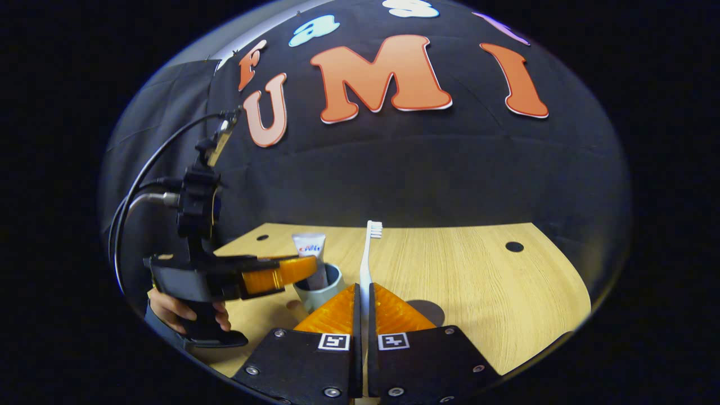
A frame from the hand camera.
(1) distance from the spot located at 428,310 to the point at 485,192?
Solution: 37.6 cm
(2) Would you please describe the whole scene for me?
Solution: A fisheye view shows a gripper with orange fingers holding a toothbrush above a light wooden table. To the left, a hand holds another gripper device near a cup with a tube standing in it. Behind the table is a dark cloth backdrop decorated with colourful letters.
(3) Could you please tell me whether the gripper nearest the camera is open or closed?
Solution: It is closed around a toothbrush.
(4) Can you tell me which is farther away, the point at 485,192 or the point at 331,166?
Solution: the point at 331,166
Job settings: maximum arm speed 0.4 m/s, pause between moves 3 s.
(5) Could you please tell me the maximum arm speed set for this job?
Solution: 0.4 m/s
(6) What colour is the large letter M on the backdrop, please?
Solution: The large letter M is orange.
